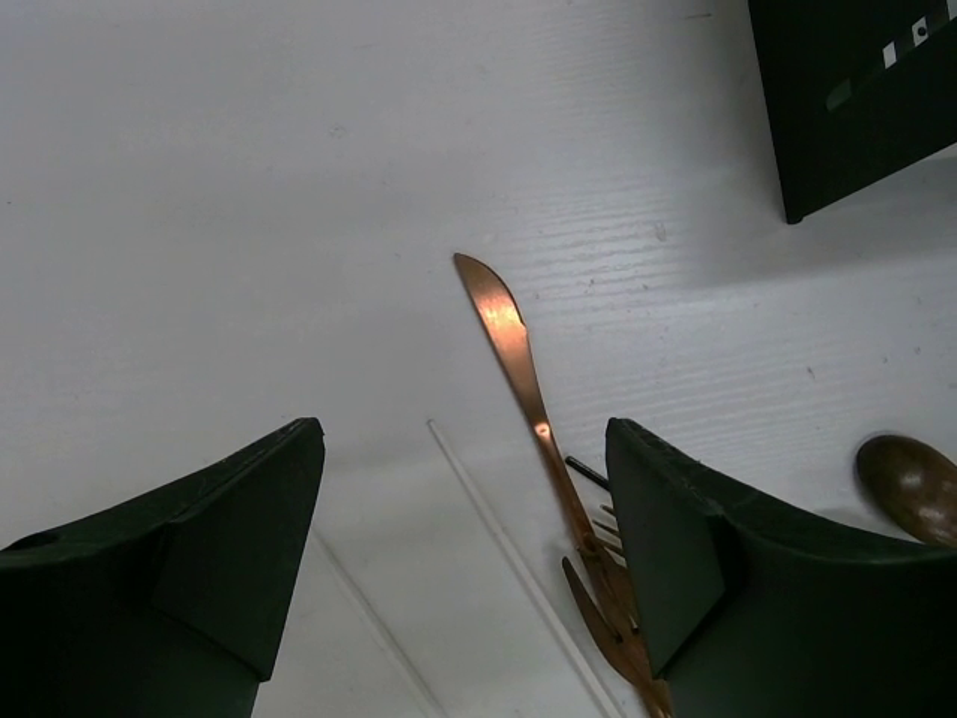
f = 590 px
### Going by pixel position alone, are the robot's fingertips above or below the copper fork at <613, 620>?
The robot's fingertips appear above the copper fork at <613, 620> in the shot.

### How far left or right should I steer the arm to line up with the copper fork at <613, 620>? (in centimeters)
5.5cm right, more or less.

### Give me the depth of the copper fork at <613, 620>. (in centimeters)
Maybe 22.0cm.

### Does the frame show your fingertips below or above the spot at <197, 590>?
In the frame, the fingertips are above the spot at <197, 590>.

